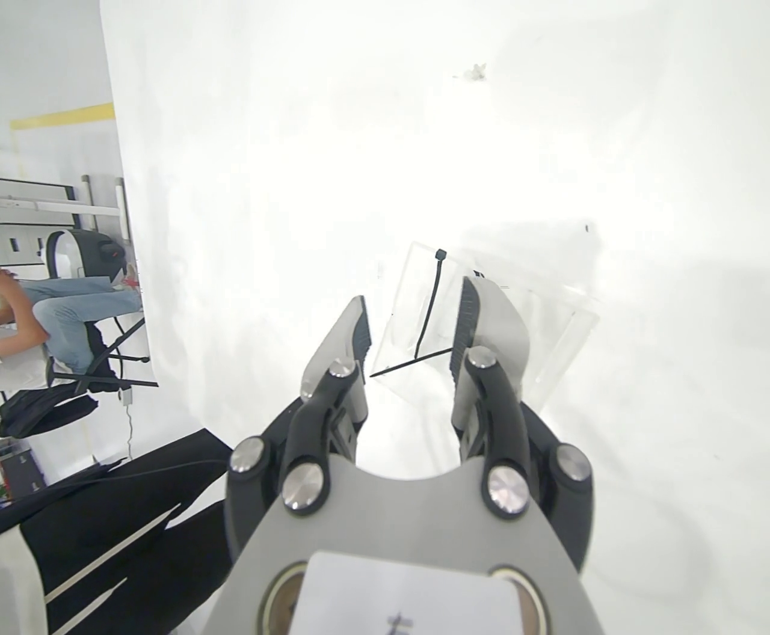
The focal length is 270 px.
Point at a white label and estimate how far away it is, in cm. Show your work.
Location: (349, 594)
Edges: (300, 593), (516, 593)
Apparent size = 516 − 300 = 216 px
Actual size ≈ 3.4 cm
Depth = focal length × actual size / apparent size = 270 × 3.4 / 216 = 4.2 cm
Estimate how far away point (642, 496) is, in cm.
14.2
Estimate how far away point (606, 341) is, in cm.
13.9
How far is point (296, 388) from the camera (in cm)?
27.7
